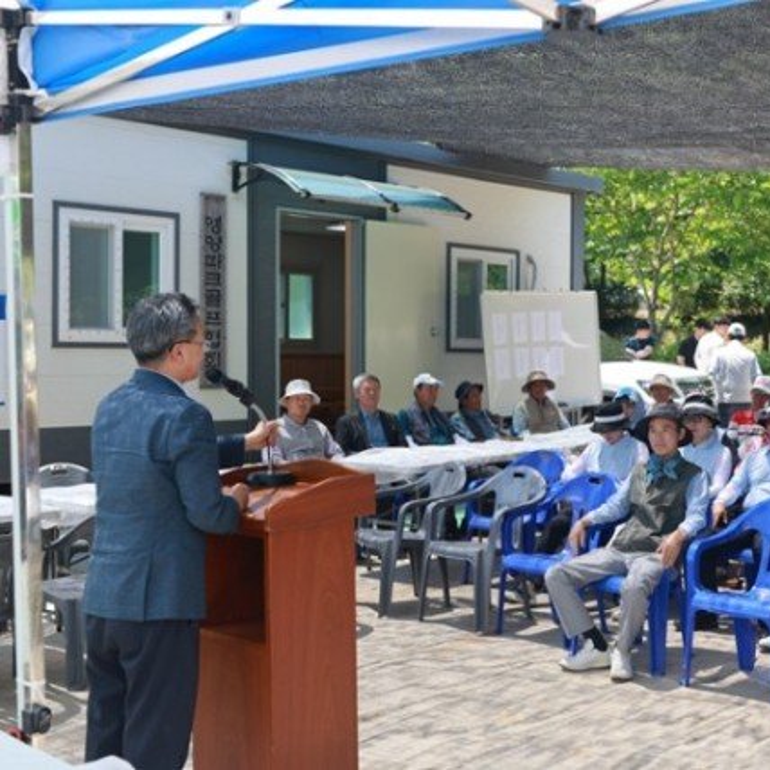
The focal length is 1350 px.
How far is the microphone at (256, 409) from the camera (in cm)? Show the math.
Edge pixels: (217, 367), (272, 486)
Actual size parallel to the image plane ≈ 37.5 cm
Size in pixels = √((272 − 217)² + (486 − 367)²) = 131 px
Distance = focal length × actual size ÷ size in pixels = 1350 × 37.5 ÷ 131 = 386.5 cm
